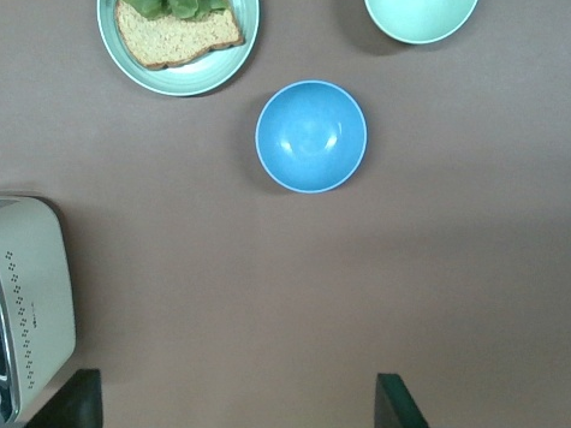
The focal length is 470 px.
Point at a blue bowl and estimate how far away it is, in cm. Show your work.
Position in the image: (310, 126)
Endpoints: (311, 81), (311, 192)
Size in the image = 192 - 81 = 111 px
Real size: about 13.6 cm
Distance = focal length * real size / size in the image = 470 * 13.6 / 111 = 57.6 cm
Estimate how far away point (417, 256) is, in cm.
65.1
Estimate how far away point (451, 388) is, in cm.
69.3
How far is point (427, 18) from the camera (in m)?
0.572
